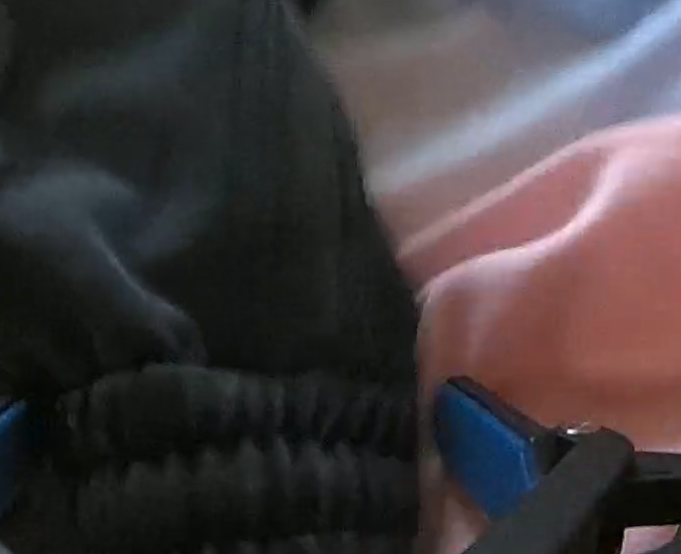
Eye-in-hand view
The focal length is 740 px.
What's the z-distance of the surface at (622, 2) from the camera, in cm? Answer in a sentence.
The z-distance from the camera to the surface at (622, 2) is 18.5 cm.
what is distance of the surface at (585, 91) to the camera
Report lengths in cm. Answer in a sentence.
The distance from the camera to the surface at (585, 91) is 18.1 cm.
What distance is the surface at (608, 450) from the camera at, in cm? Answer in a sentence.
The depth of the surface at (608, 450) is 9.2 cm.
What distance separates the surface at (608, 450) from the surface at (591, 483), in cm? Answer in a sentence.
The segment joining the surface at (608, 450) and the surface at (591, 483) has a length of 1.0 cm.
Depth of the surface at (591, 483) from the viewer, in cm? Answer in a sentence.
From where the picture was taken, the surface at (591, 483) is about 8.4 cm away.
